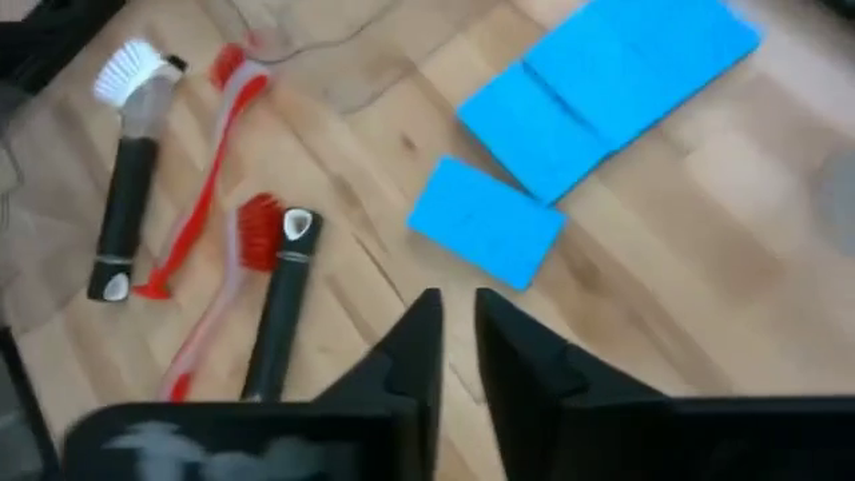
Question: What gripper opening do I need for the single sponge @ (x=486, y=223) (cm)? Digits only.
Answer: 6.4

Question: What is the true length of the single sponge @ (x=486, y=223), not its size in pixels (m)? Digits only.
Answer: 0.104

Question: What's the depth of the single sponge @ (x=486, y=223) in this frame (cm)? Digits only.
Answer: 32.4

